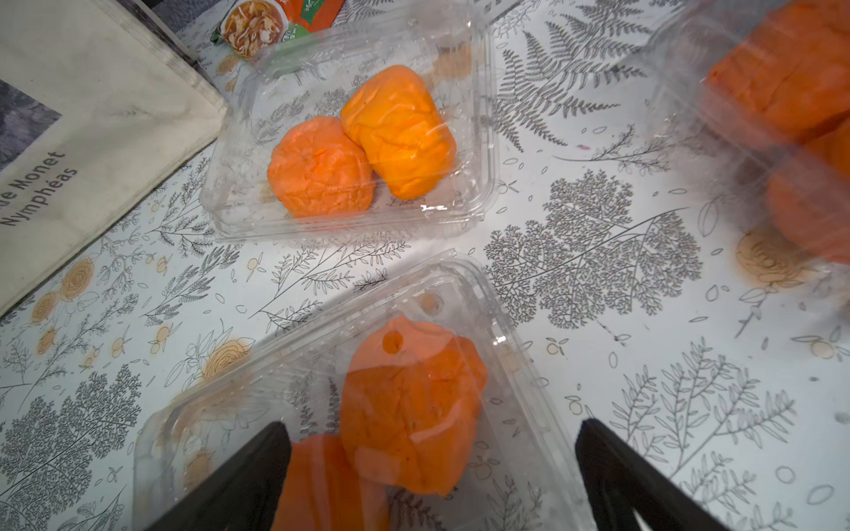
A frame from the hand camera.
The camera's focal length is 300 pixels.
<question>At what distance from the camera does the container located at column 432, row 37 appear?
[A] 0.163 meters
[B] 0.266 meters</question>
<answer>[B] 0.266 meters</answer>
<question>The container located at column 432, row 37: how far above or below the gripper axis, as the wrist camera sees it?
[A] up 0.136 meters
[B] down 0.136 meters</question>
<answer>[A] up 0.136 meters</answer>
